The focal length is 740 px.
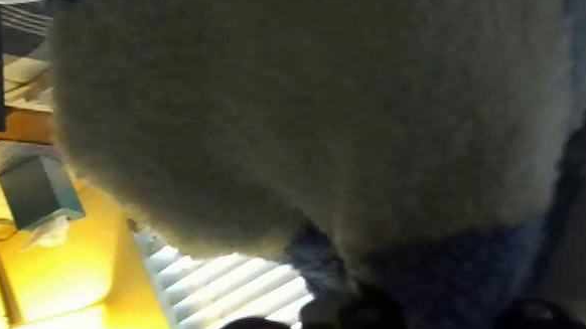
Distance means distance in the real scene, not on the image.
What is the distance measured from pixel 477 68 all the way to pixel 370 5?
1.9 cm

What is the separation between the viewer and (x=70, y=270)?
1753mm

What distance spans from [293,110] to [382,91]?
0.055 feet

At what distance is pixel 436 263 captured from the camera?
0.422ft

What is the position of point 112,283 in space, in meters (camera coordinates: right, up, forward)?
(-0.468, -0.308, 1.894)

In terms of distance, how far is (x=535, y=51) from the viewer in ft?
0.376

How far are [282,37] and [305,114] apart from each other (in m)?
0.014

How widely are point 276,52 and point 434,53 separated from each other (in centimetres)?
2.6

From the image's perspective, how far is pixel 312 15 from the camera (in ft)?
0.384

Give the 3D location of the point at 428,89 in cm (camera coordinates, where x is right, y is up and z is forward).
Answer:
(2.1, 1.2, 11.6)

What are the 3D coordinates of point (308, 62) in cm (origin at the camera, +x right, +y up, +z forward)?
(0.3, 1.7, 12.1)

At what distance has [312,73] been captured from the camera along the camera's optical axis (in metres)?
0.122

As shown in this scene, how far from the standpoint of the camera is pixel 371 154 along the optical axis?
124 millimetres

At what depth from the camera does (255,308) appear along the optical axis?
1.690 m

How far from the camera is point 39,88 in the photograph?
46.27 inches

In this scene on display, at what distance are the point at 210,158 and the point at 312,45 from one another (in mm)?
31

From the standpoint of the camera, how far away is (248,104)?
5.08 inches

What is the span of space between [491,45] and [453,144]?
1.7cm
